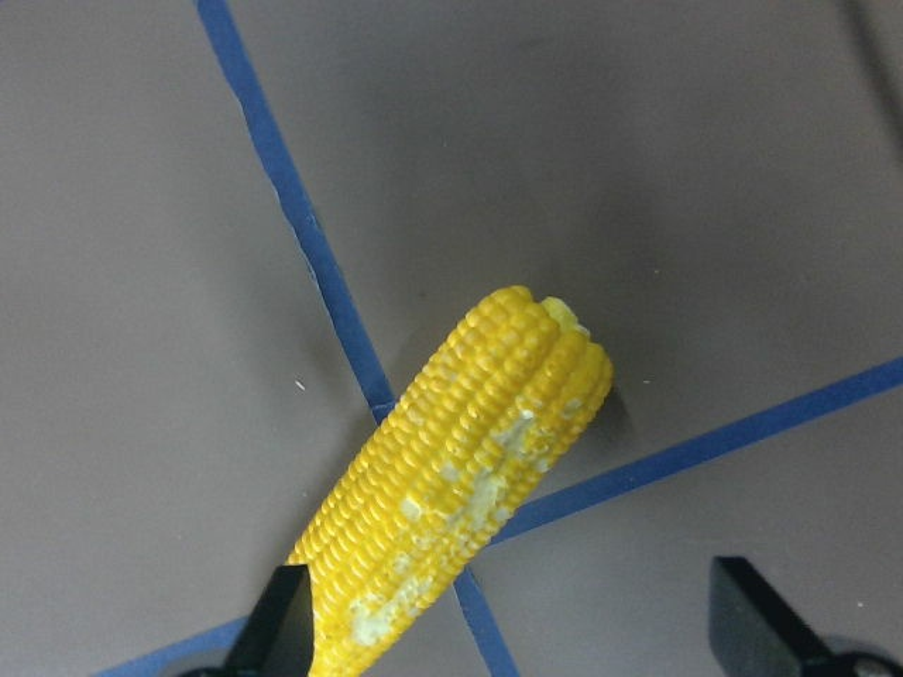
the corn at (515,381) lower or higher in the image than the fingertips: higher
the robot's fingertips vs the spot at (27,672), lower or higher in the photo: higher
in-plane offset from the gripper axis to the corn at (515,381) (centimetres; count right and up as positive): [0.5, 4.2]
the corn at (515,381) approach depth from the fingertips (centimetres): 3.3
